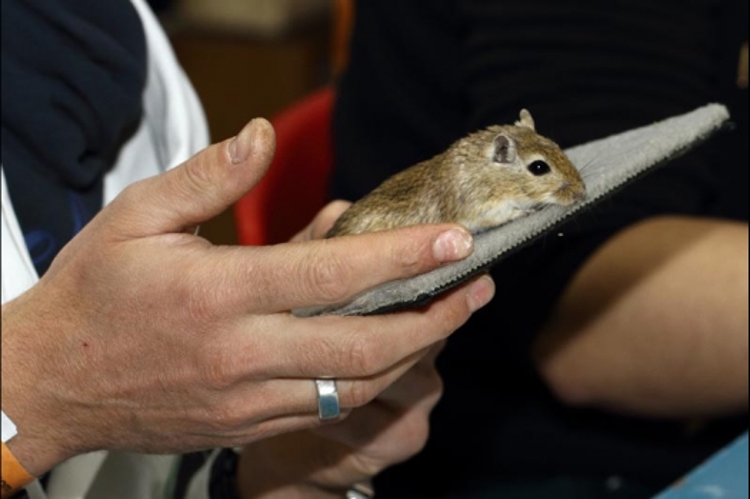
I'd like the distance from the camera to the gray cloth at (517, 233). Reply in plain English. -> 557 millimeters or so.
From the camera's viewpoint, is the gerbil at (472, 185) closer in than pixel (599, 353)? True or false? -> True
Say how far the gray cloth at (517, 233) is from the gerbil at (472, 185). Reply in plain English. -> I get 53 millimeters.
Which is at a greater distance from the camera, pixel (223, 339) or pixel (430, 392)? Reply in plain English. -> Pixel (430, 392) is the more distant one.
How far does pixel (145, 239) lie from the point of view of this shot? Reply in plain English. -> About 549 millimeters from the camera.
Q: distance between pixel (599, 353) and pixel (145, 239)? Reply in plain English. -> Roughly 365 millimeters.
